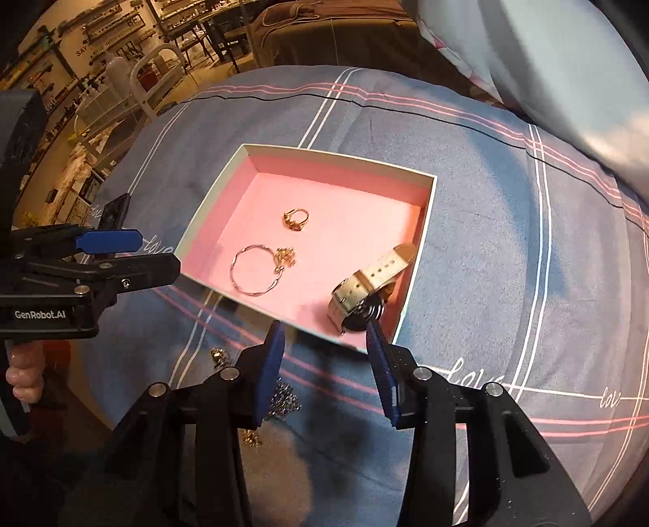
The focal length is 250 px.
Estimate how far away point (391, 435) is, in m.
0.160
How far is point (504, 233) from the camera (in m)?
0.201
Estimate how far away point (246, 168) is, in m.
0.256
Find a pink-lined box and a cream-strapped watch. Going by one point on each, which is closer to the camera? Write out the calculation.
Pink-lined box: pixel (366, 207), depth ≈ 23.7 cm
Cream-strapped watch: pixel (379, 277), depth ≈ 15.3 cm
Comparison: 15.3 < 23.7
Closer: cream-strapped watch
